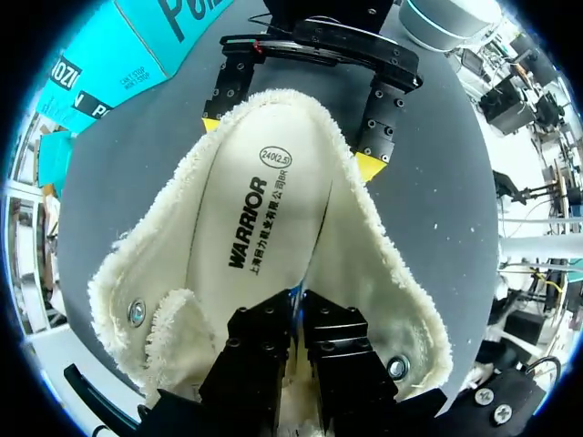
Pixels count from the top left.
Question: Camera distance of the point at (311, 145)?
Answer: It's roughly 10 cm from the lens.

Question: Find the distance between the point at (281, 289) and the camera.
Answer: Somewhere near 11 cm.

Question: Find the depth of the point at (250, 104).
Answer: About 9 cm.

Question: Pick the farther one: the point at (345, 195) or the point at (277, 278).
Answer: The point at (277, 278) is further away.

